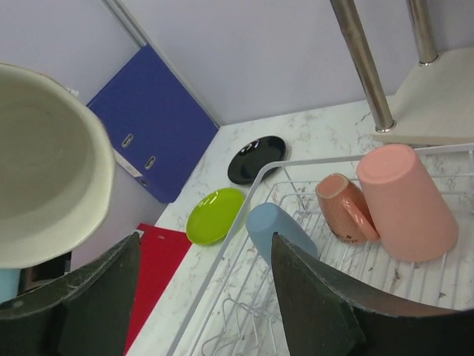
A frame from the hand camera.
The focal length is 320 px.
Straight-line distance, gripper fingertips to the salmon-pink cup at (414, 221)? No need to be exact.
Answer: roughly 30cm
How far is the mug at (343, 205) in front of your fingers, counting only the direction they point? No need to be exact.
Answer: Estimated 18cm.
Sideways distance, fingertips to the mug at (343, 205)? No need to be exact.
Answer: 18cm to the right to line up with the mug at (343, 205).
